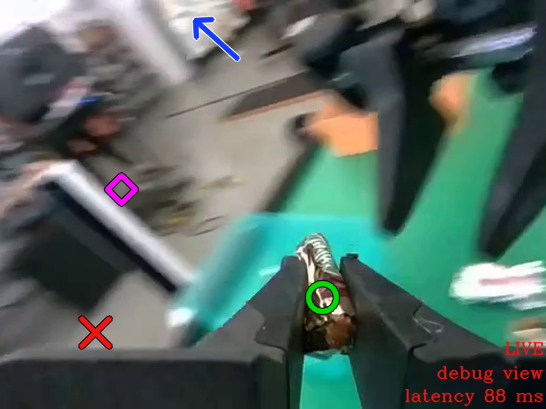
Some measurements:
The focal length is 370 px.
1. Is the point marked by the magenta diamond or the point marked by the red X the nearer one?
point marked by the red X
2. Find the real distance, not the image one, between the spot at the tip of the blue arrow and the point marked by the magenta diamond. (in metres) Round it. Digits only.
3.0
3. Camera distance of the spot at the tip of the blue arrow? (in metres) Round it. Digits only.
5.3
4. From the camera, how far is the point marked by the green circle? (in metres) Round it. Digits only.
0.1
